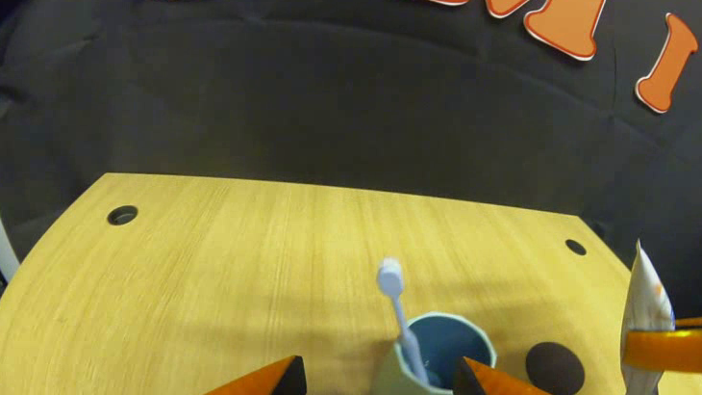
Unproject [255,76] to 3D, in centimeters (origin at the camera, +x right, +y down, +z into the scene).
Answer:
(-14.3, -20.4, 40.8)

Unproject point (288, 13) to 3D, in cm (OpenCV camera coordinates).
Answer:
(-9.3, -29.0, 34.7)

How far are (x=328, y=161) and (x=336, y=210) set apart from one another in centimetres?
9.8

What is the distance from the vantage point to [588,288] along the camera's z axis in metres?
0.407

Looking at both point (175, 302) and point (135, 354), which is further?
point (175, 302)

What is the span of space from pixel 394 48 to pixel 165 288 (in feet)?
1.502

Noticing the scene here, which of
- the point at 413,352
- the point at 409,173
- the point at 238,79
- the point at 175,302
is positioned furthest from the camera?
the point at 409,173

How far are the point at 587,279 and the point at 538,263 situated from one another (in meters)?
0.122

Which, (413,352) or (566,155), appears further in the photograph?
(566,155)

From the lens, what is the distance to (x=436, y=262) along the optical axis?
0.421 meters

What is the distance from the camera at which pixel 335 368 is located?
251 millimetres

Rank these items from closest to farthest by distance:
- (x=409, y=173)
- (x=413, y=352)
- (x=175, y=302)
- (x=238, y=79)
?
1. (x=413, y=352)
2. (x=175, y=302)
3. (x=238, y=79)
4. (x=409, y=173)

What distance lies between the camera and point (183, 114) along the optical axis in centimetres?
43.1

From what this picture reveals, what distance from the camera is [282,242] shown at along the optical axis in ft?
1.336

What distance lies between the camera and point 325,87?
43.1cm

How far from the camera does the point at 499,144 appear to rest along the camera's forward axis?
0.510 m

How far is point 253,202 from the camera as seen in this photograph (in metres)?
0.476

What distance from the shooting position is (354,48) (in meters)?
0.393

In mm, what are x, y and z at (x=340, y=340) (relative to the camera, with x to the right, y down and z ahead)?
(-13, 165, 283)

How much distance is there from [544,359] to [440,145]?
41.3cm

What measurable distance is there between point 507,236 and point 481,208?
0.095 metres

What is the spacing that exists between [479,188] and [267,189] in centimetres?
40.4

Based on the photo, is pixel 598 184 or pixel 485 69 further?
pixel 598 184
